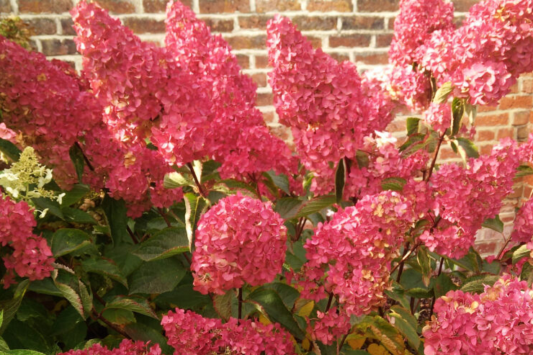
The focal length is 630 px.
**Question:** Does the serrated leaf at (163, 245) appear deeper in the image than the spot at (158, 100)? Yes or no?
**Answer:** Yes.

**Question:** Compute the depth of the spot at (81, 164) in camera coordinates. Report lengths in centimeters. Round it. Leave out the unit.
**Answer:** 81

**Question:** camera to the drooping flower cluster at (68, 124) distance pls
Report lengths in centimeters. Round it. Leave out the unit.
**Answer:** 76

**Question:** In this photo, does the spot at (350, 99) lie less than 54 centimeters from the point the shot was taken from? Yes or no?
**Answer:** No.

**Question:** I need to know which of the tall flower spike at (319, 101) and the pink hydrangea flower at (498, 348) is farther from the camera.
**Answer:** tall flower spike

**Question:** Compute the depth of the spot at (124, 255) in camera coordinates. Report lengths in centimeters. Round it. Leave out the unit.
**Answer:** 84

**Question:** how far apart the drooping flower cluster at (68, 124) and the pink hydrangea flower at (498, 348)
Report lengths in centimeters. Round it. Leave out the unit.
**Answer:** 55

